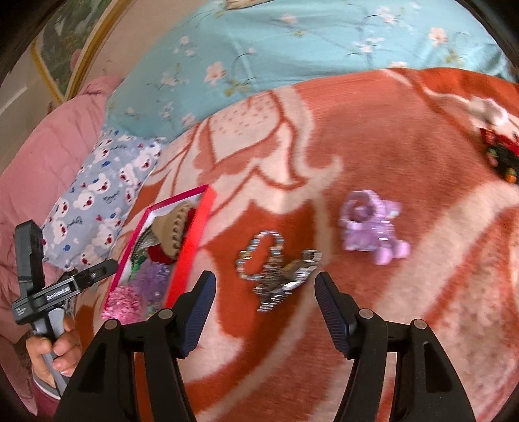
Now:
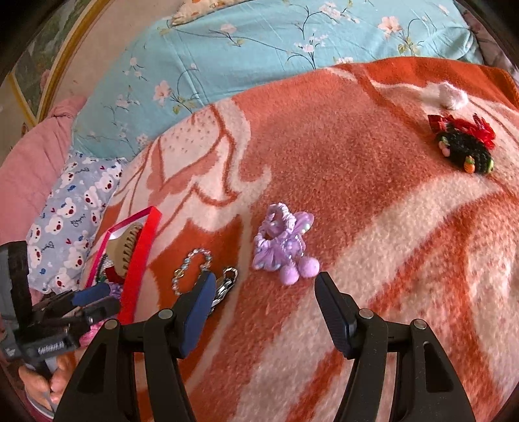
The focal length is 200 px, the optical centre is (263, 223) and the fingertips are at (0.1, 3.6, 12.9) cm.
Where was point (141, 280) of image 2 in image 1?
[194, 261]
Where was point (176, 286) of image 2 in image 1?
[242, 267]
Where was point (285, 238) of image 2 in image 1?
[374, 222]
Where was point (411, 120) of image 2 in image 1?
[464, 130]
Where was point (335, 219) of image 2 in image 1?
[413, 209]
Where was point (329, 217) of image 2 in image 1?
[407, 206]
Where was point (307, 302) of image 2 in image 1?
[395, 281]
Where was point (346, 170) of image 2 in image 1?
[417, 168]
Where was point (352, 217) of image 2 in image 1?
[427, 208]
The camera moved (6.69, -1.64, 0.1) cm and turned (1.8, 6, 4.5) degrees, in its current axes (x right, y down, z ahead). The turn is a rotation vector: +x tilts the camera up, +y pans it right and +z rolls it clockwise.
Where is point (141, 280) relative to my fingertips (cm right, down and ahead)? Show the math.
Match in image 1: (194, 261)
Lens distortion: too large to triangulate
Depth by eye ≈ 26.7 cm
Right of the camera ≈ -19.4 cm
Down from the camera ≈ 9.1 cm
Offset = (right, down, depth) − fingertips = (-19.4, 9.1, 26.7) − (0.1, 3.6, 12.9) = (-19.5, 5.5, 13.8) cm
If I closed now, would that point be between the fingertips? no
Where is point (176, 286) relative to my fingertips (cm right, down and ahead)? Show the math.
Match in image 1: (242, 267)
Lens distortion: too large to triangulate
Depth by eye ≈ 23.7 cm
Right of the camera ≈ -11.5 cm
Down from the camera ≈ 8.3 cm
Offset = (right, down, depth) − fingertips = (-11.5, 8.3, 23.7) − (0.1, 3.6, 12.9) = (-11.6, 4.7, 10.8) cm
If I closed now, would that point be between the fingertips? no
